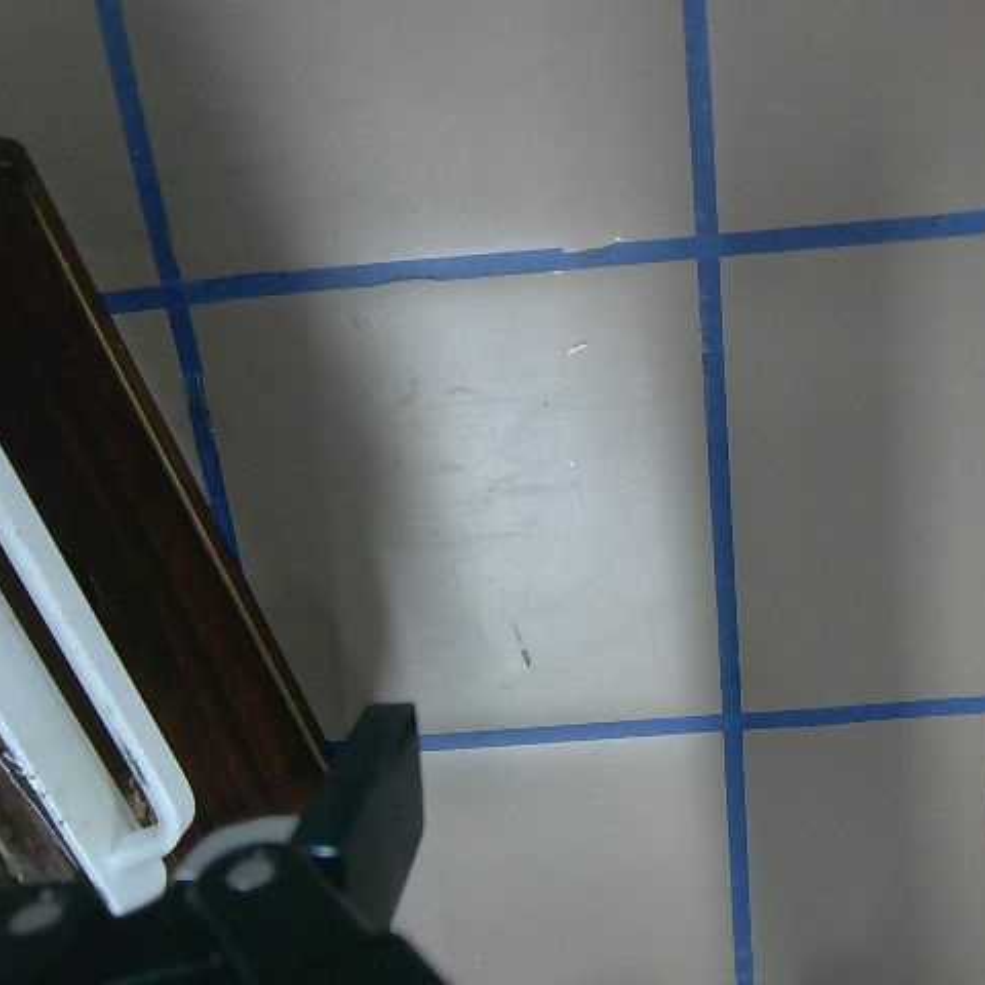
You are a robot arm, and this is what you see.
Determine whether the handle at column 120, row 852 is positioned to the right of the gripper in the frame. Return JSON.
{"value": false}
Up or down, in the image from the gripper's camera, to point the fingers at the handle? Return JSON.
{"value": "down"}
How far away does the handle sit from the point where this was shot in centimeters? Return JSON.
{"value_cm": 31.6}
